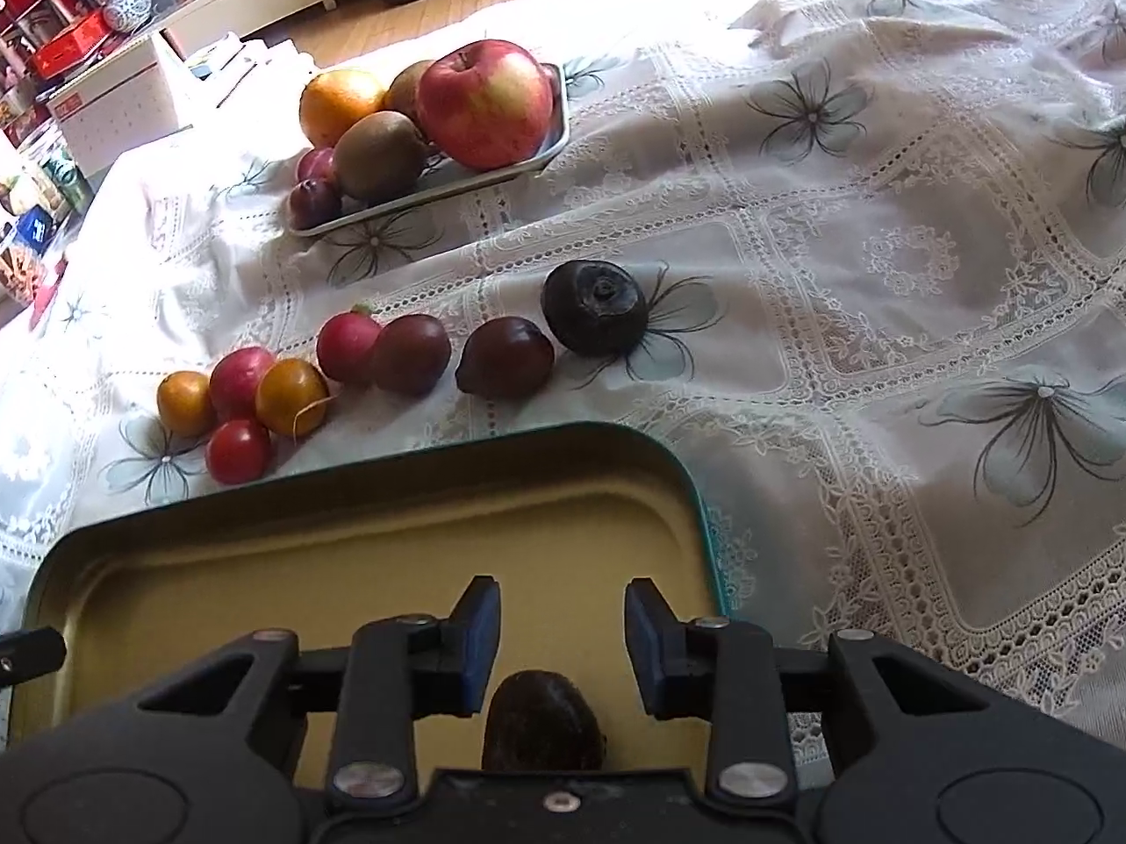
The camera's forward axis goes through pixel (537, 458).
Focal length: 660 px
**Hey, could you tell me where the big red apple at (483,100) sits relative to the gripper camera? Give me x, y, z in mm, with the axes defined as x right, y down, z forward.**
(-43, -174, 312)

